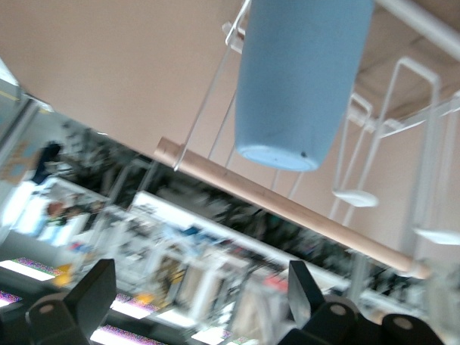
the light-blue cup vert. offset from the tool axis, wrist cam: up 113 millimetres
